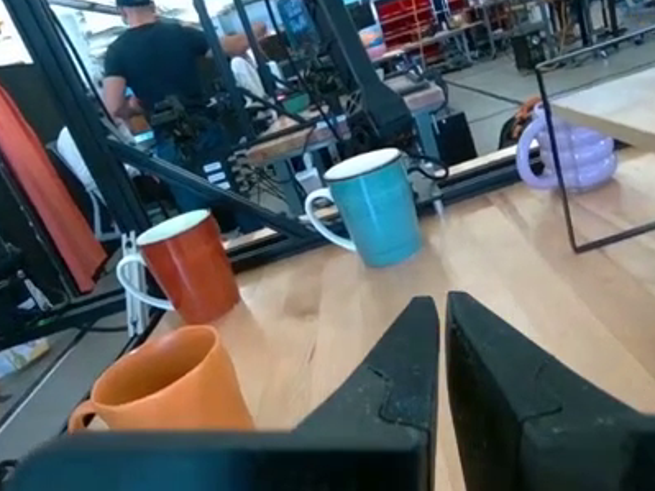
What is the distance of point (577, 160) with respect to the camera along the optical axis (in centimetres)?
60.8

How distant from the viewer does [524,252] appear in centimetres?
54.5

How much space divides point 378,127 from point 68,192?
3.59 meters

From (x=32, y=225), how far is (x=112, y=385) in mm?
3674

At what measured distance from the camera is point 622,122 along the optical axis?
32.8 cm

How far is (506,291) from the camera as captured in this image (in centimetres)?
48.6

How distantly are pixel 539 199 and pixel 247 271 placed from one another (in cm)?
42.5

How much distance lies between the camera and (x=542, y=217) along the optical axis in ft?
1.98

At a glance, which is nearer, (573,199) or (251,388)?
(251,388)

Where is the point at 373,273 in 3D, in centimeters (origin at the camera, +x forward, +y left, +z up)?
(63.4, -5.6, -3.3)

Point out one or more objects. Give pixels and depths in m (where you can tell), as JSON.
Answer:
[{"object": "lilac mug", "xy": [567, 155]}, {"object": "blue mug", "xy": [380, 209], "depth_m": 0.610}]

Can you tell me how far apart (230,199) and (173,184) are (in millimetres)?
85

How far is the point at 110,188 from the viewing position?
2.553 ft

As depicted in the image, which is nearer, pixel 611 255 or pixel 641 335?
pixel 641 335

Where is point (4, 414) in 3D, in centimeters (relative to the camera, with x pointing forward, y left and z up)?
(313.3, 177.8, -93.5)

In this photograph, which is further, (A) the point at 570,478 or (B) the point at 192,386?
(B) the point at 192,386

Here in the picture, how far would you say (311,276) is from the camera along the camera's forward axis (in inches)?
27.29

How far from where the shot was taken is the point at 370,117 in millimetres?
694
